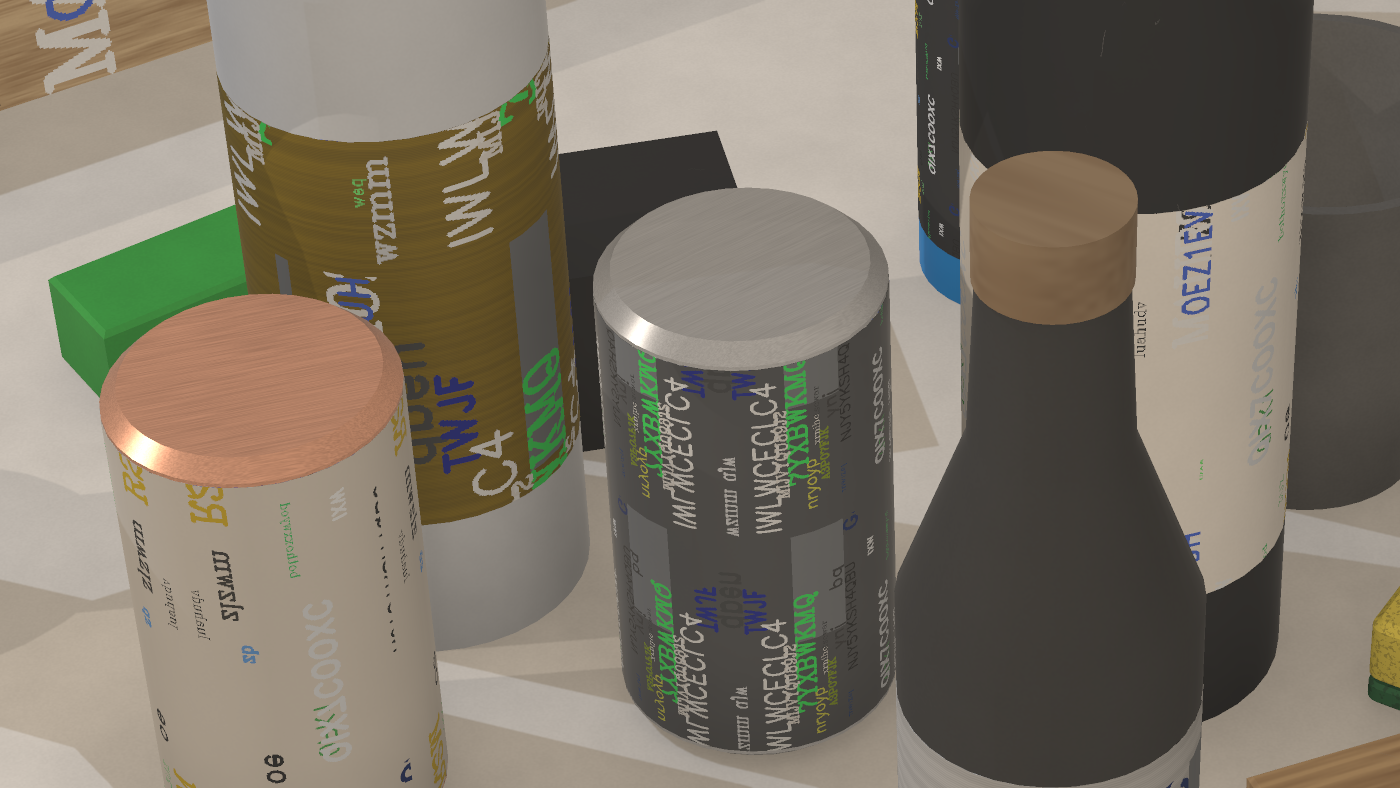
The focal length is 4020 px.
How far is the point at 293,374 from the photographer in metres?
0.87

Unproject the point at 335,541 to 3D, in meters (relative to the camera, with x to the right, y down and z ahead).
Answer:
(-0.078, 0.032, 0.863)

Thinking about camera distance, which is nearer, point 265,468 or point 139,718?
point 265,468

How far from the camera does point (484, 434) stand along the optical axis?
94.4 centimetres

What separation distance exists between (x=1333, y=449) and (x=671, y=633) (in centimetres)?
18.1

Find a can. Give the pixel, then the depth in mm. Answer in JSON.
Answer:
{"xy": [276, 548], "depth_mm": 858}

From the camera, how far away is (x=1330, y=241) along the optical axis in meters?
0.94

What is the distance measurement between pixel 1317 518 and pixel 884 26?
0.834 ft

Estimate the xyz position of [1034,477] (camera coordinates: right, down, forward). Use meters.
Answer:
(0.061, 0.015, 0.739)

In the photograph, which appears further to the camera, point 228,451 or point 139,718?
point 139,718

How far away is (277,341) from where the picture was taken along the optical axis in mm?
878

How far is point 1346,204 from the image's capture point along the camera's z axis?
1.02m

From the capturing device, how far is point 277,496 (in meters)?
0.85

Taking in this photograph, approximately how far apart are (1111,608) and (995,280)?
0.07m

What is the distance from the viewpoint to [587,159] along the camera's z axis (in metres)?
1.05

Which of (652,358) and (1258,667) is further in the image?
(1258,667)

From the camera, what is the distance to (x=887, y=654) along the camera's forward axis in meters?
0.95

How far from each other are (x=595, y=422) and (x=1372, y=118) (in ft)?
0.69
